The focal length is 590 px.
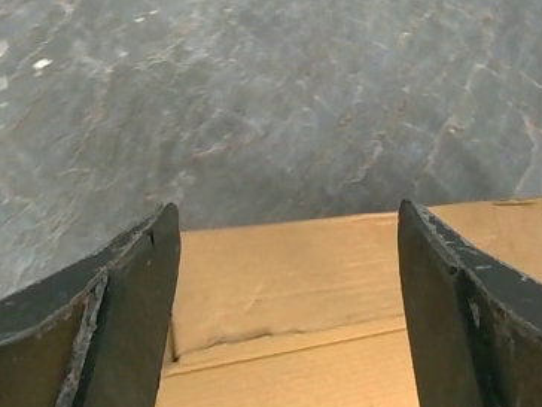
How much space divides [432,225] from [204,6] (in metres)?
0.288

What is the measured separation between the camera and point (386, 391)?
36.0cm

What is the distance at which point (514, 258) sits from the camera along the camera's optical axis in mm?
297

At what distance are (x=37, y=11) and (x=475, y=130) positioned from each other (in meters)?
0.307

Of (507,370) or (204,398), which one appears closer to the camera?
(507,370)

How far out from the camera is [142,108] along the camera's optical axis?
13.61 inches

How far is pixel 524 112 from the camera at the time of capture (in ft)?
1.452

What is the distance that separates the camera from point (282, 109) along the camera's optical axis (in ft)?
1.231

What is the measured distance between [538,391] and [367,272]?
20.6cm

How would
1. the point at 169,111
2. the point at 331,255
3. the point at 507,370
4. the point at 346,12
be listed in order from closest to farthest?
the point at 507,370 → the point at 331,255 → the point at 169,111 → the point at 346,12

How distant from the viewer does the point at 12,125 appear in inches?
12.63

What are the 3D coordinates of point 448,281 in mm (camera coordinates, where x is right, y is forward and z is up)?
(30, 100, -13)

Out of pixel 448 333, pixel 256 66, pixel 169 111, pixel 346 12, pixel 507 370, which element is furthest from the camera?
pixel 346 12

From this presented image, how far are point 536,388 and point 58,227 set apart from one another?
292 millimetres

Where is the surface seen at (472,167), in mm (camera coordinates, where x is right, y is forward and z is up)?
(146, 416, 26)

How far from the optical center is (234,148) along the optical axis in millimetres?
360

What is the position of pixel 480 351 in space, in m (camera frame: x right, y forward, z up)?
(0.030, 0.085, -0.021)

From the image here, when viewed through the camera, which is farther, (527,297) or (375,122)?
(375,122)

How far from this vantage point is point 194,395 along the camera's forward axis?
0.326 meters

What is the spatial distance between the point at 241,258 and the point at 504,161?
0.259m

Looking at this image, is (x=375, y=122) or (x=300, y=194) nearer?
(x=300, y=194)

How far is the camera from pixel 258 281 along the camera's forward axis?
25.3 centimetres

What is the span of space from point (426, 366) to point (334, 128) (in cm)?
28.0
